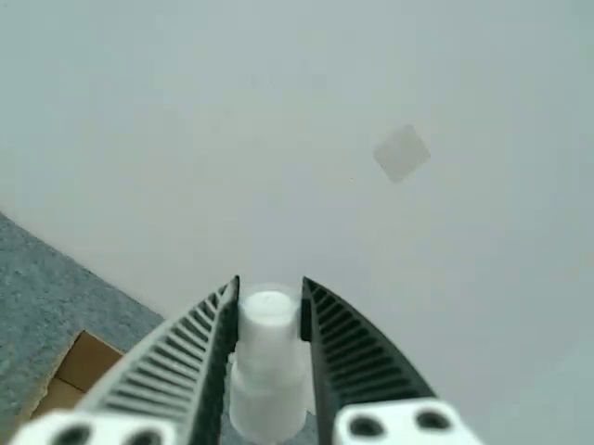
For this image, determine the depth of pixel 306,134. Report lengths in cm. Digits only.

49

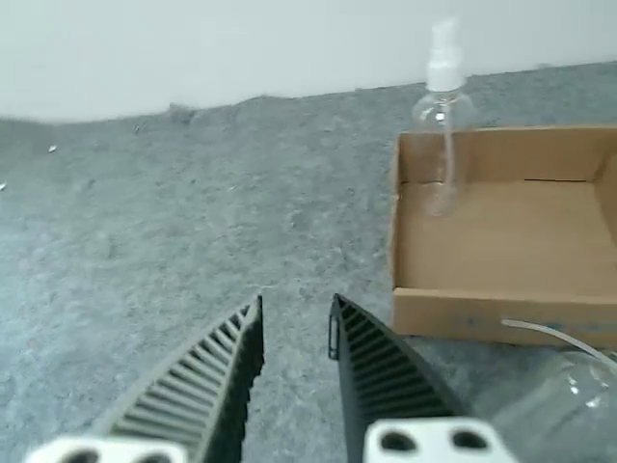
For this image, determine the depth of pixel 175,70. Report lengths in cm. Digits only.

50

